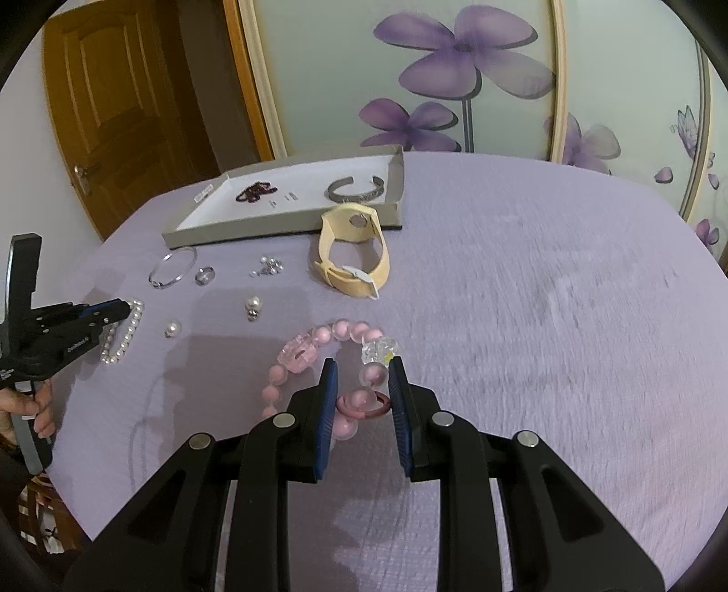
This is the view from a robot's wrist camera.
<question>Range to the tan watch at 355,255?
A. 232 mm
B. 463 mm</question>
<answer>A</answer>
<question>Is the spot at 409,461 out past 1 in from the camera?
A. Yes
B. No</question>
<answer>A</answer>
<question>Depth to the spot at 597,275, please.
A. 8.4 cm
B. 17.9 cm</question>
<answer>B</answer>
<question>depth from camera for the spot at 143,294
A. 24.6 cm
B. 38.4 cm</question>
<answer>A</answer>
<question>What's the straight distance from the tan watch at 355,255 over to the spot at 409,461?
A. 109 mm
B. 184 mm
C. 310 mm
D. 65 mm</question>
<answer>B</answer>
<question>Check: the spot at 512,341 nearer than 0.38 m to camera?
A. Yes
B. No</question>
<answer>A</answer>
